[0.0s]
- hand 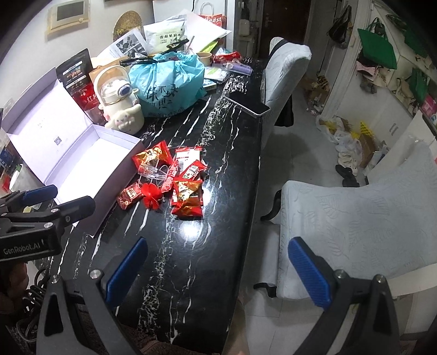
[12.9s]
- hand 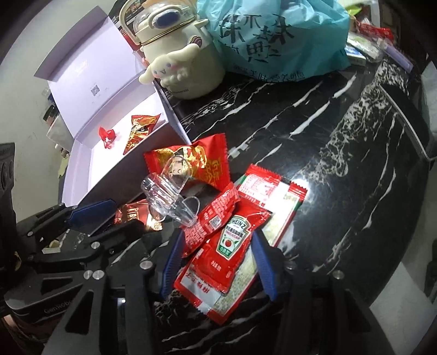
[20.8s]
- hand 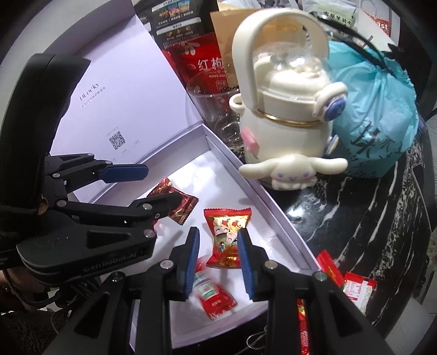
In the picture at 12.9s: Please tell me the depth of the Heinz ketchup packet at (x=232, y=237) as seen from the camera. I'd say 0.130 meters.
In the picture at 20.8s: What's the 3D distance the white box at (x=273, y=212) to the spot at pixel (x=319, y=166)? It comes to 0.067 meters.
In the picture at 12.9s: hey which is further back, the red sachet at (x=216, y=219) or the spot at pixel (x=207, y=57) The spot at pixel (x=207, y=57) is further.
